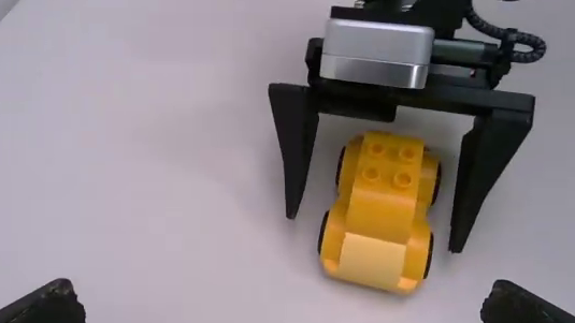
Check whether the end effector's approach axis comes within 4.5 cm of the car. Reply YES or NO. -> NO.
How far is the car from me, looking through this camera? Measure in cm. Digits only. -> 21
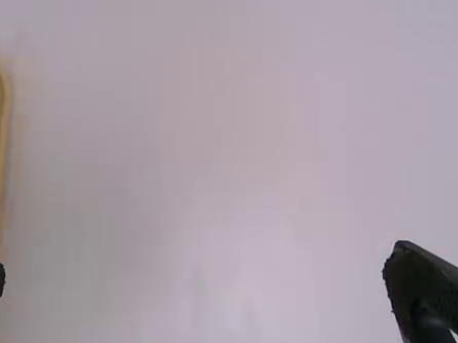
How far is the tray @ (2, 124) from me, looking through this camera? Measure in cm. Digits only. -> 24
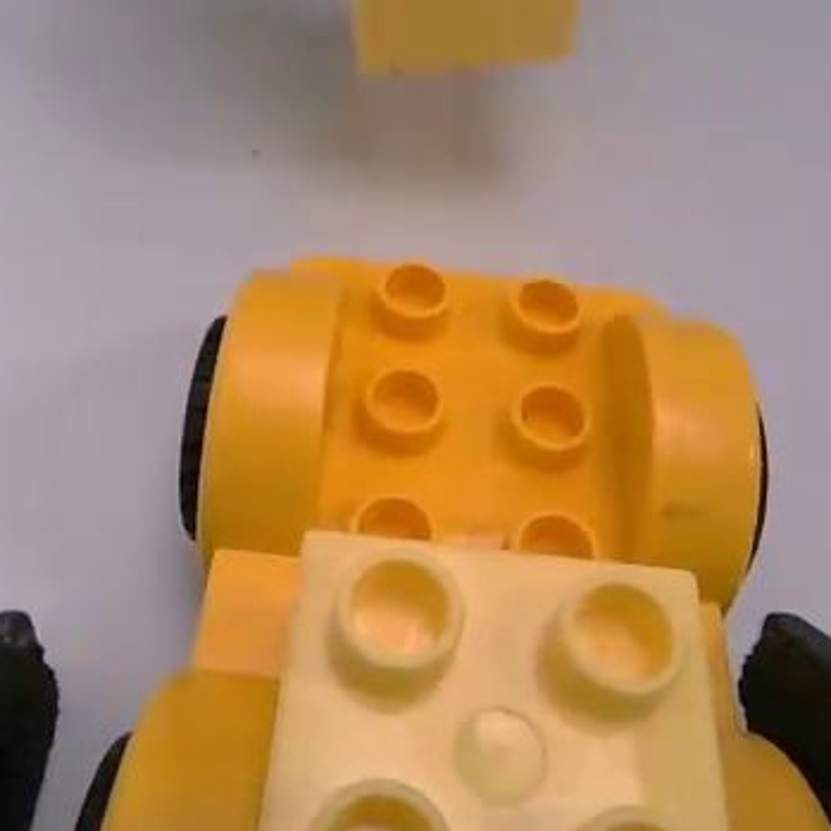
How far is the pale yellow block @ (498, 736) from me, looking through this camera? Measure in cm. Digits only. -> 6
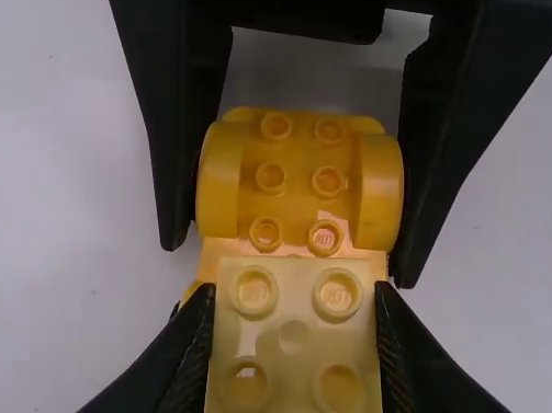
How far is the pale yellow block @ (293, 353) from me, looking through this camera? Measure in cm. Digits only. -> 9
